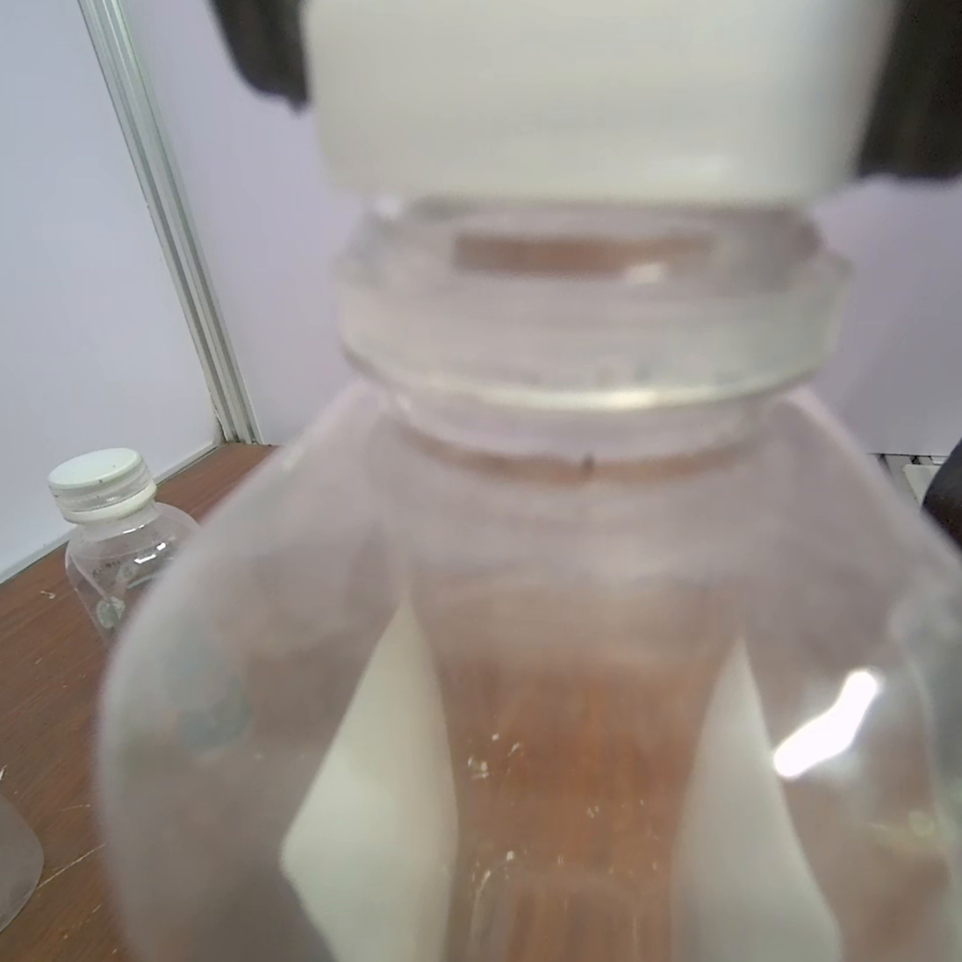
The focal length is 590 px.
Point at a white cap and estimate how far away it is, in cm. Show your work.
Pixel: (102, 486)
Opposite edges: (91, 452), (113, 518)
Size in pixels = sqrt((113 - 91)^2 + (518 - 452)^2) = 70 px
True size ≈ 3.3 cm
Depth = focal length * true size / size in pixels = 590 * 3.3 / 70 = 27.8 cm
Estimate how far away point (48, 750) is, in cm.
35.6
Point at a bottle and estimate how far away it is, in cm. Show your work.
Pixel: (131, 534)
Opposite edges: (65, 569), (155, 495)
Size in pixels = sqrt((155 - 65)^2 + (569 - 495)^2) = 117 px
True size ≈ 5.4 cm
Depth = focal length * true size / size in pixels = 590 * 5.4 / 117 = 27.2 cm
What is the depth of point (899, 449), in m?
0.565
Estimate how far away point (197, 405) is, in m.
0.686
